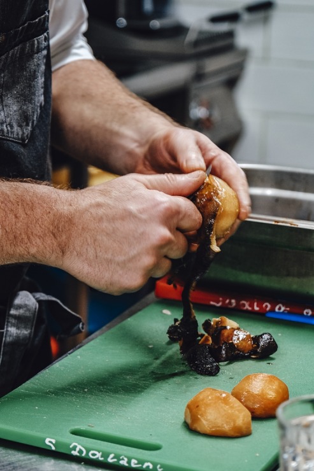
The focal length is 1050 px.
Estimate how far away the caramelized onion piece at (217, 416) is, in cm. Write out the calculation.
Edges: (184, 414), (251, 414)
Actual size: about 5.2 cm
Size in the image = 251 - 184 = 67 px
Depth = focal length * actual size / size in the image = 1050 * 5.2 / 67 = 81.5 cm
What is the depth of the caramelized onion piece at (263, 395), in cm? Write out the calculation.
Edges: (239, 381), (274, 416)
Actual size: about 4.1 cm
Size in the image = sqrt((274 - 239)^2 + (416 - 381)^2) = 49 px
Depth = focal length * actual size / size in the image = 1050 * 4.1 / 49 = 87.9 cm
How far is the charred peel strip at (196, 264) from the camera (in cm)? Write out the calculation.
Edges: (209, 174), (260, 358)
Actual size: about 17.6 cm
Size in the image = sqrt((260 - 209)^2 + (358 - 174)^2) = 191 px
Depth = focal length * actual size / size in the image = 1050 * 17.6 / 191 = 96.8 cm
